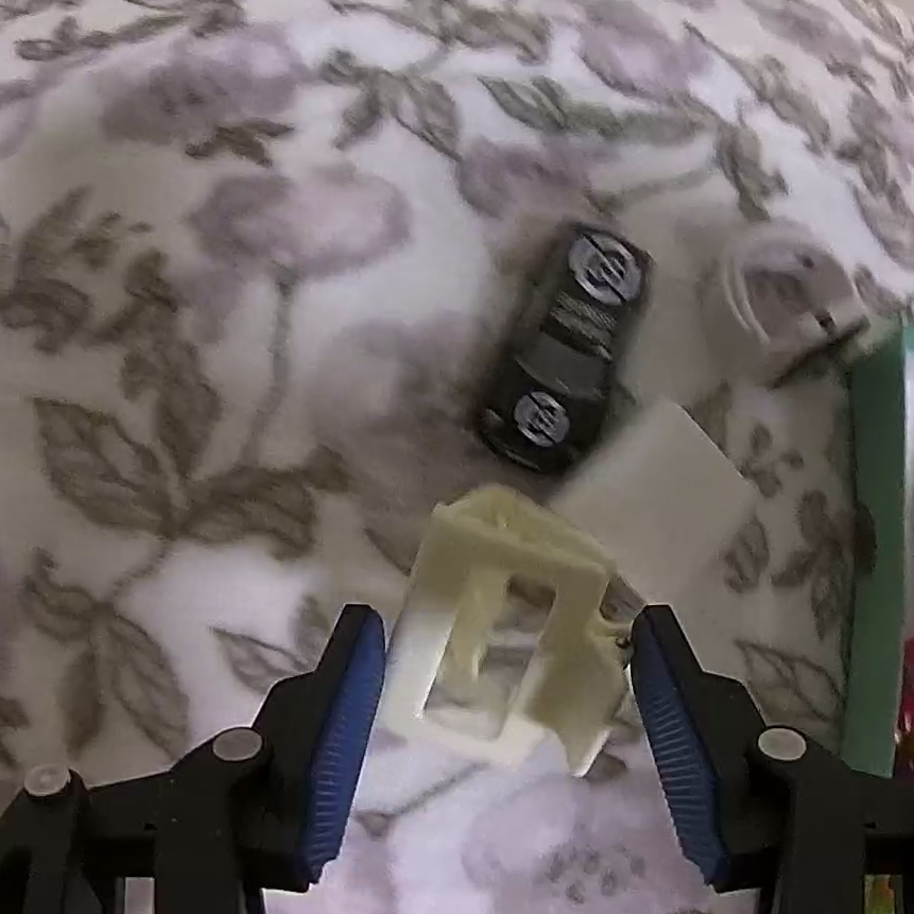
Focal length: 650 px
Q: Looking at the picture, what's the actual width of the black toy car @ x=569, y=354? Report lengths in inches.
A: Best guess: 1in.
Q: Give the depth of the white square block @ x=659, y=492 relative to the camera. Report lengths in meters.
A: It's roughly 0.15m from the lens.
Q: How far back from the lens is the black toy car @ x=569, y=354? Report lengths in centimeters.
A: 16cm or so.
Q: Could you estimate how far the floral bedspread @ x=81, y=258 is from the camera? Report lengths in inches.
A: The floral bedspread @ x=81, y=258 sits about 6in away.
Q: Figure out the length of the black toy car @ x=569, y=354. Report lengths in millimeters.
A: I'd guess 68mm.
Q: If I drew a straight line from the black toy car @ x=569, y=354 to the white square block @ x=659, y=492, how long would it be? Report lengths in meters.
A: 0.04m or so.
